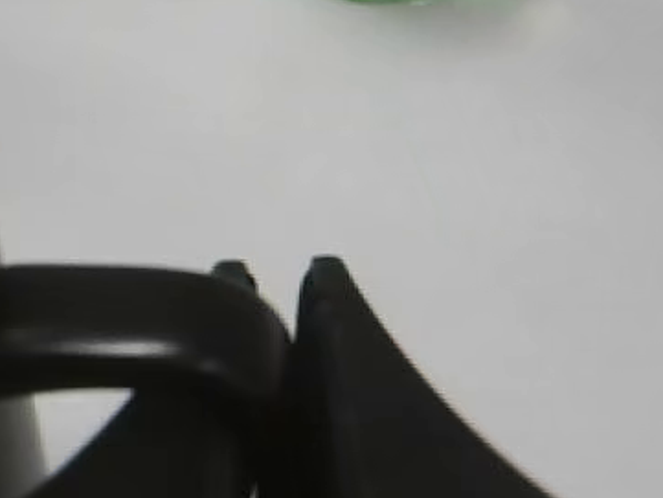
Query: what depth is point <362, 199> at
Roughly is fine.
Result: ~21 centimetres.
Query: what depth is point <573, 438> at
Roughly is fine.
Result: ~17 centimetres.
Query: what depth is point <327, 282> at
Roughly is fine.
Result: ~11 centimetres.
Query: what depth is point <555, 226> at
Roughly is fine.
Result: ~21 centimetres.
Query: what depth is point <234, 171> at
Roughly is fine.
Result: ~21 centimetres.
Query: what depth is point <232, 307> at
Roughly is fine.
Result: ~8 centimetres.
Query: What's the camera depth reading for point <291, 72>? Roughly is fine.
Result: ~24 centimetres.
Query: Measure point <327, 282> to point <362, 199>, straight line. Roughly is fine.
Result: ~10 centimetres.
